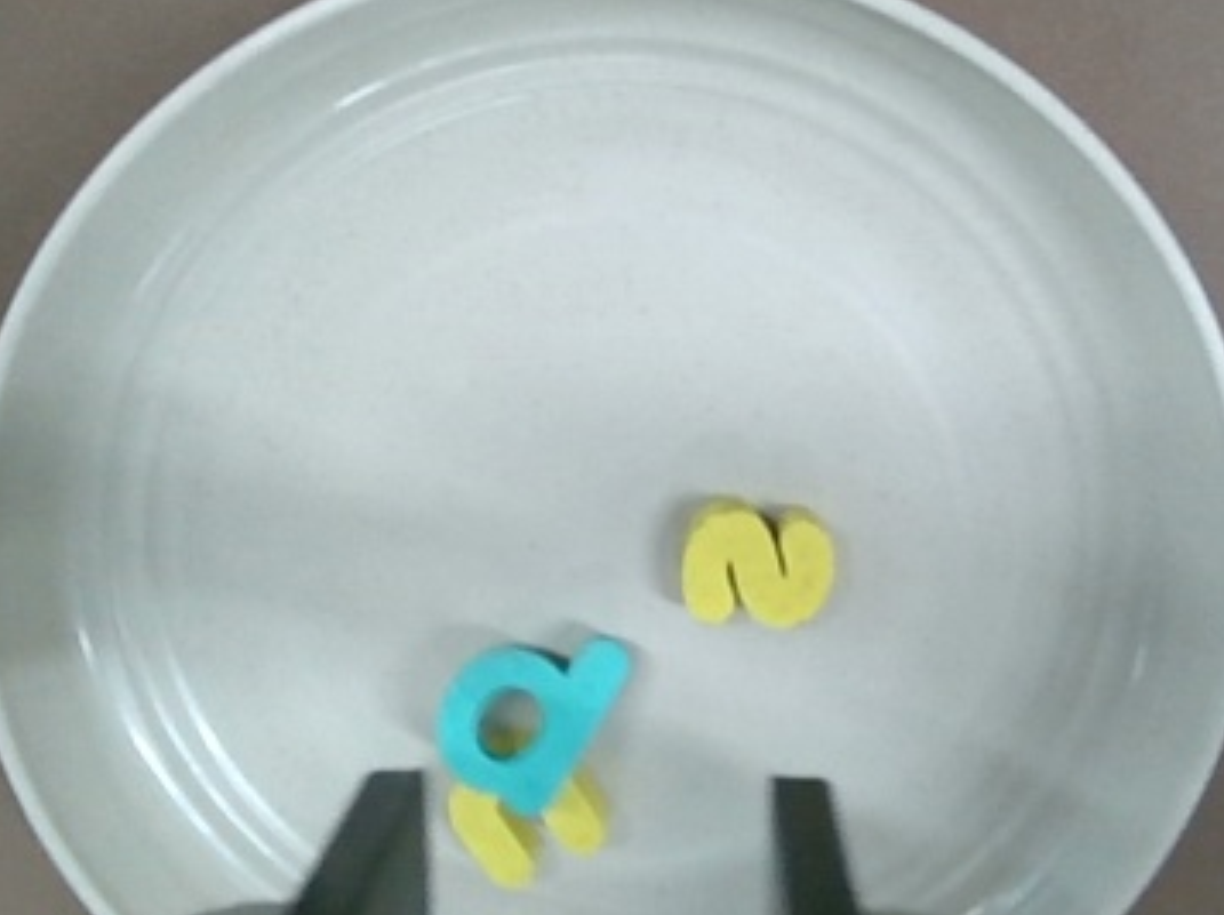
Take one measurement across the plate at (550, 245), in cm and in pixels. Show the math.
Real size ~ 19.6 cm
Edges: (25, 801), (1184, 261)
Size in pixels = sqrt((1184 - 25)**2 + (801 - 261)**2) = 1279 px
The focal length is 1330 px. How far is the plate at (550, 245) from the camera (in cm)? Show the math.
Distance from the camera = focal length * real size / size in pixels = 1330 * 19.6 / 1279 = 20.4 cm
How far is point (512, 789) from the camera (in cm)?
22.2
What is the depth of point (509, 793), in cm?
22.2
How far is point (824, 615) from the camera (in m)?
0.226
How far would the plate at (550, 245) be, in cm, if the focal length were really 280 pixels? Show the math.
Distance from the camera = focal length * real size / size in pixels = 280 * 19.6 / 1279 = 4.3 cm
